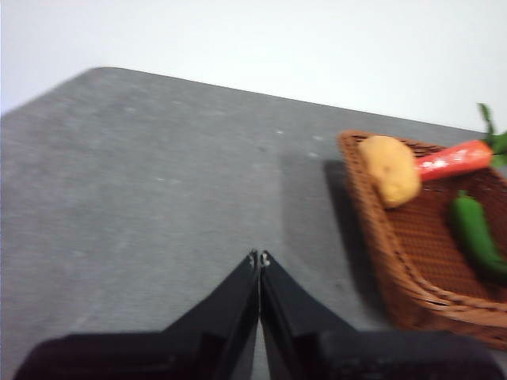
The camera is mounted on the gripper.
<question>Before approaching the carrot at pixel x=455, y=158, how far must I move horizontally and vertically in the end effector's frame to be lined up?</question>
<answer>Right by 9.1 inches, then down by 1.7 inches.</answer>
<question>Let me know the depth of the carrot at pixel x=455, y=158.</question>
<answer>16.7 inches.</answer>
